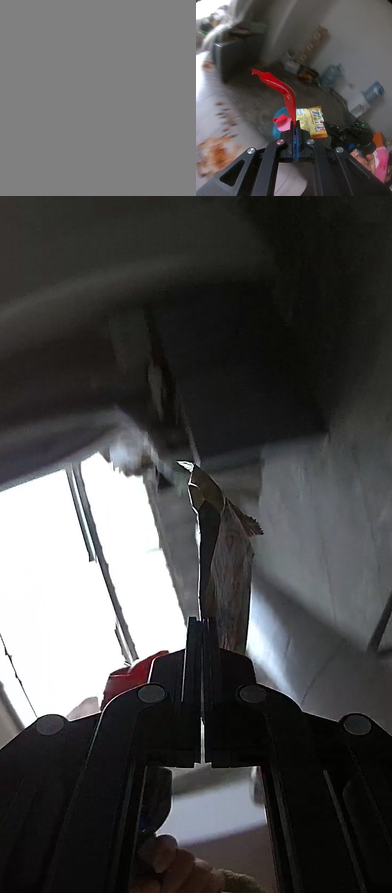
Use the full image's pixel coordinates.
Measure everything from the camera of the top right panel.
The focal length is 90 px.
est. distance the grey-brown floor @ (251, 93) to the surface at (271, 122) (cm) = 32.8
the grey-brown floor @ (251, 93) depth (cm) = 79.2
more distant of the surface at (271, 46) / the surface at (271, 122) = surface at (271, 46)
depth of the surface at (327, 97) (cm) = 132.7
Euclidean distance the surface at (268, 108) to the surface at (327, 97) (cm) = 91.4
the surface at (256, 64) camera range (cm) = 106.6
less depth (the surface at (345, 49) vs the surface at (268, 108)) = surface at (268, 108)
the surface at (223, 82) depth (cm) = 69.9
